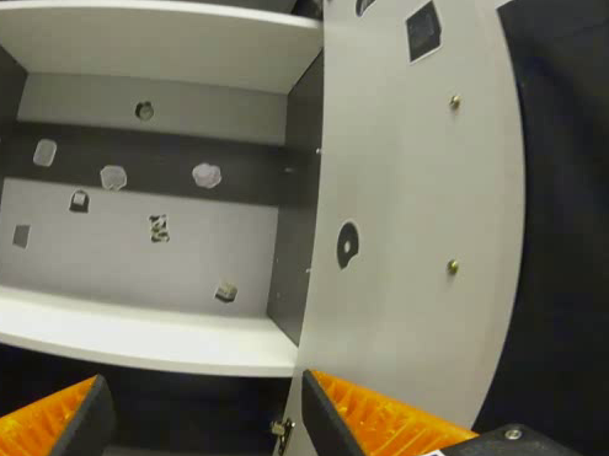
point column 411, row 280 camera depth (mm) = 240
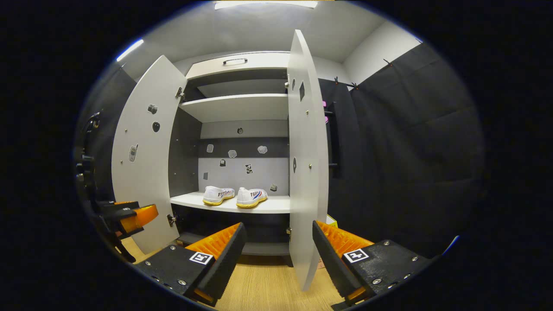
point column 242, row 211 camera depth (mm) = 416
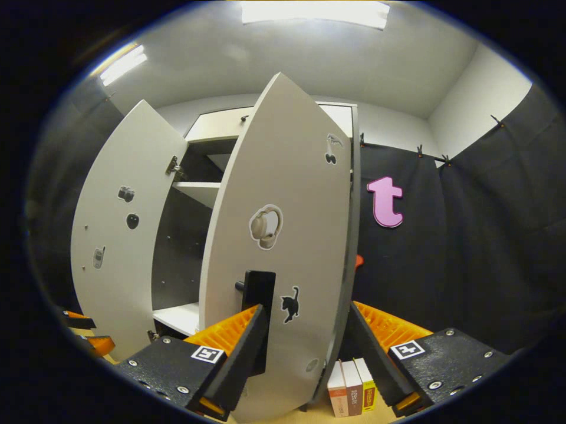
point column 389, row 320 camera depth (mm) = 86
